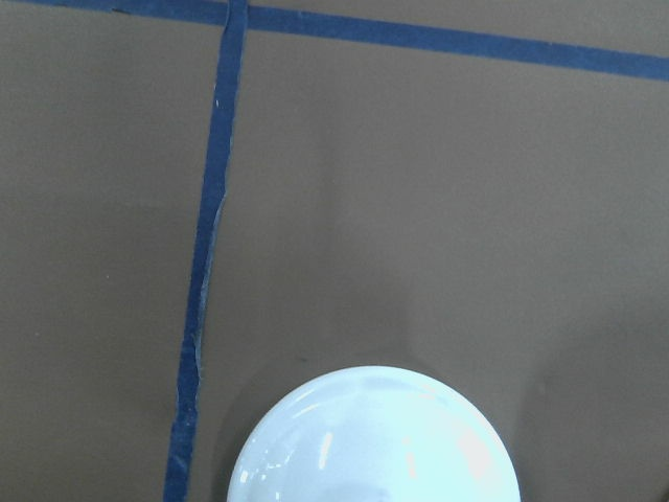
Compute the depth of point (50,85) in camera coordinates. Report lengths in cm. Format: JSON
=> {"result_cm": 19.1}
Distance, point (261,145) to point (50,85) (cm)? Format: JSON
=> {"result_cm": 8.7}
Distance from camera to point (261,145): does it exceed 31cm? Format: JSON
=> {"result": false}
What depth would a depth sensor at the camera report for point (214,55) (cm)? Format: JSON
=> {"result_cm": 19.3}
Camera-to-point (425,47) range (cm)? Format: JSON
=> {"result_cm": 19.5}
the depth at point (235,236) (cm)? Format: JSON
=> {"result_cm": 19.1}
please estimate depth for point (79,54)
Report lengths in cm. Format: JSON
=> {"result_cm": 19.2}
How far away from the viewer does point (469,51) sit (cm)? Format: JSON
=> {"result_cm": 19.6}
